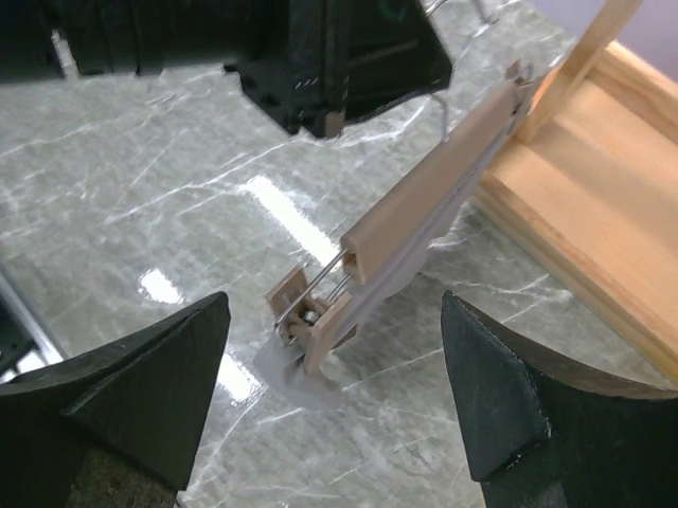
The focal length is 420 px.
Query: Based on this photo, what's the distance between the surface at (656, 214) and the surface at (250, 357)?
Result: 47.6 centimetres
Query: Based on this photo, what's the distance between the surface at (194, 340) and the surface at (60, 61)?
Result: 8.1 centimetres
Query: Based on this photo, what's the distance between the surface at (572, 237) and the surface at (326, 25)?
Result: 42.1 centimetres
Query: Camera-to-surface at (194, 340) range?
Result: 11.8 centimetres
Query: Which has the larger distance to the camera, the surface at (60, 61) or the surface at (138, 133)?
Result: the surface at (138, 133)
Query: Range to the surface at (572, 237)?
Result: 45.8 centimetres
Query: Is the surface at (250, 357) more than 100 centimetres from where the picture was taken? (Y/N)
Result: N
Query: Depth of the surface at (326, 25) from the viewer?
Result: 12.8 centimetres
